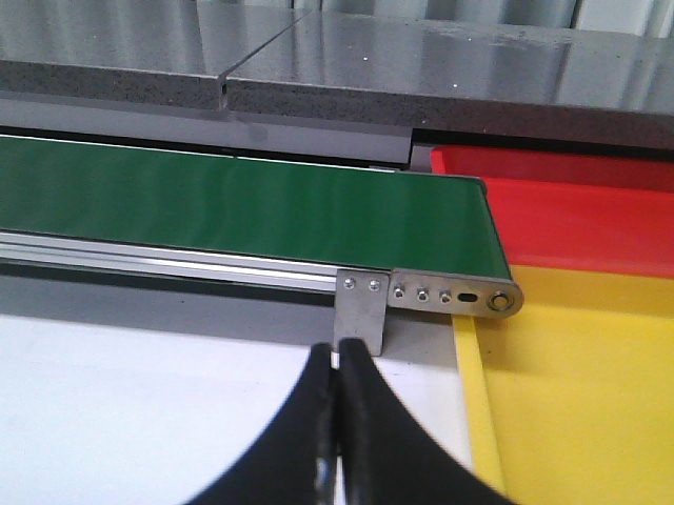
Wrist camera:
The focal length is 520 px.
The yellow tray located at (570, 378) lands on which side, right or left, if the image is flipped top-to-bottom?
[a] right
[b] left
-> [a]
To centre the yellow tray located at (570, 378), which direction would be productive to pan, right or left?
[a] left
[b] right
-> [b]
